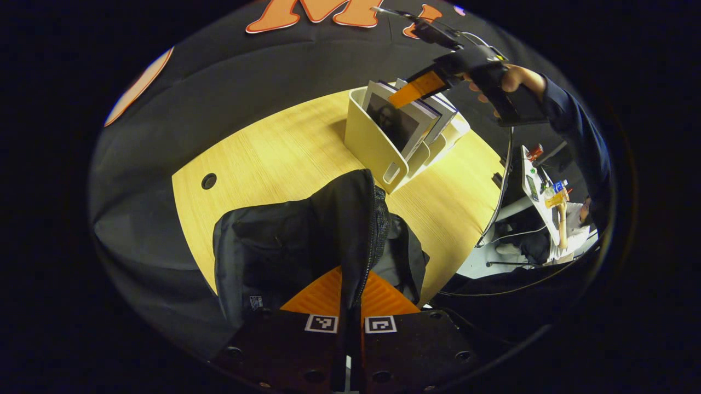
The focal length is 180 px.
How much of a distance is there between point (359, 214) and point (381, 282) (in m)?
0.057

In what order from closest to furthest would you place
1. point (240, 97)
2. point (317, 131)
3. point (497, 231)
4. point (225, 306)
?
1. point (225, 306)
2. point (240, 97)
3. point (317, 131)
4. point (497, 231)

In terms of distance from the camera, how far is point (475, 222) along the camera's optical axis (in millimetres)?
458

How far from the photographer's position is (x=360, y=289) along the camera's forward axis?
95mm

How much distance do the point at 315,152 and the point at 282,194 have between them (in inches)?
6.29

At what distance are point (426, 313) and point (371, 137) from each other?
14.18 inches

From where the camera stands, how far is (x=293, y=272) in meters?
0.285

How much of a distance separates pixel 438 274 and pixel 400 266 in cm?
15.0

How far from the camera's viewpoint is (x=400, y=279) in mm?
316

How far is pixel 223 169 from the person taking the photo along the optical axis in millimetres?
398

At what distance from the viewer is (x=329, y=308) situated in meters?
0.077

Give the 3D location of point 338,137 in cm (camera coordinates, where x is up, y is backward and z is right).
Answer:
(20.9, -48.7, -3.2)

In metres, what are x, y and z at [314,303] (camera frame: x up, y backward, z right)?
(-0.065, -0.081, -0.019)

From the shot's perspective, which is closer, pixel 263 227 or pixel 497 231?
pixel 263 227

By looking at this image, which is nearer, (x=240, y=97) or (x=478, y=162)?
(x=240, y=97)

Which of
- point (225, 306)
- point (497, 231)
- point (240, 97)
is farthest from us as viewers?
point (497, 231)

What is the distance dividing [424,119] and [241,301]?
499 millimetres

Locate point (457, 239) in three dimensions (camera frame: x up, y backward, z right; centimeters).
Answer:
(-12.8, -42.4, 30.8)

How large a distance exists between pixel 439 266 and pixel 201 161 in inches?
30.39

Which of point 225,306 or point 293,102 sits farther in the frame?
point 293,102

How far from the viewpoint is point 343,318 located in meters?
0.069

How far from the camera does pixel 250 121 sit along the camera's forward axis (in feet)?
1.470

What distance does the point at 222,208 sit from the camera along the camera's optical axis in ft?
1.165
